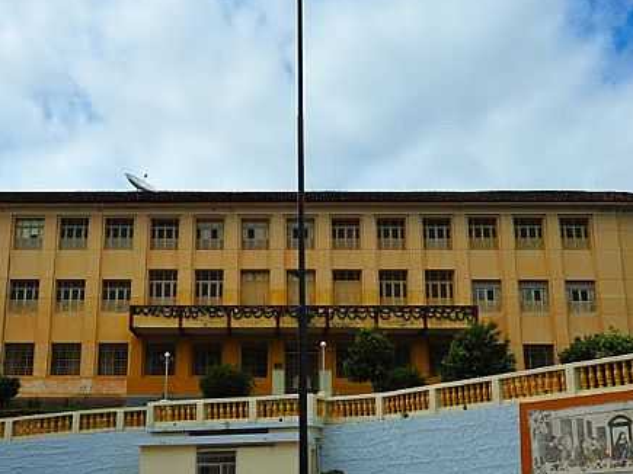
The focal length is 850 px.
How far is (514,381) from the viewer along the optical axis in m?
21.0

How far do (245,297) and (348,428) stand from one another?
20248 mm

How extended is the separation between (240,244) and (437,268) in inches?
412

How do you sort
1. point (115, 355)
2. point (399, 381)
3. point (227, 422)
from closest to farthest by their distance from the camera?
point (227, 422) → point (399, 381) → point (115, 355)

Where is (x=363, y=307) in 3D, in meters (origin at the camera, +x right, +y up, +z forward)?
(2.28, -3.51, 42.41)

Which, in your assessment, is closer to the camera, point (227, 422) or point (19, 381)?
point (227, 422)

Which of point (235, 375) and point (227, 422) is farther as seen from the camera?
point (235, 375)

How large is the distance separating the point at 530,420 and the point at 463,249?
2587cm

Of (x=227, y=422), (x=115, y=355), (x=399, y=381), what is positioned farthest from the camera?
(x=115, y=355)

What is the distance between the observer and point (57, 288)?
146 feet

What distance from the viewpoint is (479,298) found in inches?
1773

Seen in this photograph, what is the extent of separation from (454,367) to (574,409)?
14.6 meters

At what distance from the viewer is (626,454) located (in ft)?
58.7

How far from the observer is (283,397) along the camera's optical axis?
26498 mm

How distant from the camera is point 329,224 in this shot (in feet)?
150

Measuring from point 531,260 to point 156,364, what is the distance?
802 inches

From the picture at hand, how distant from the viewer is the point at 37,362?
42.9 metres

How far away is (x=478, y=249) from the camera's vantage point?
45.8 metres

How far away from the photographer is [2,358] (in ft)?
140

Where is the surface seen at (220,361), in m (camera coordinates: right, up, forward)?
(-4.98, -6.44, 43.61)

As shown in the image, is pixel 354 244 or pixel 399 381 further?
pixel 354 244

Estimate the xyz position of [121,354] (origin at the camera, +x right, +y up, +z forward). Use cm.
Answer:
(-1012, -608, 4337)

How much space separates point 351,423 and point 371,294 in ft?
63.8
